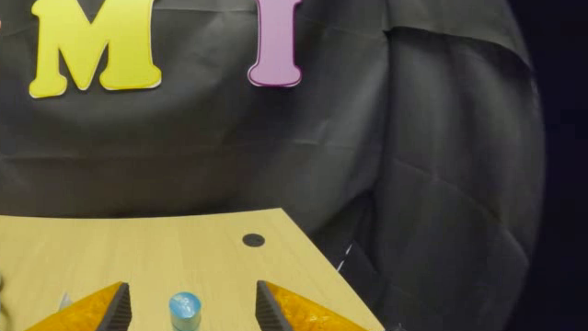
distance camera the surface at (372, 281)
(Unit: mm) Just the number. 951
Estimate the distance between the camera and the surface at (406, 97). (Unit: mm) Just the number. 840
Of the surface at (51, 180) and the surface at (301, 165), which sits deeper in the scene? surface at (301, 165)
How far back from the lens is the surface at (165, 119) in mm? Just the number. 634
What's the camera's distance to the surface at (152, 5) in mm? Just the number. 552
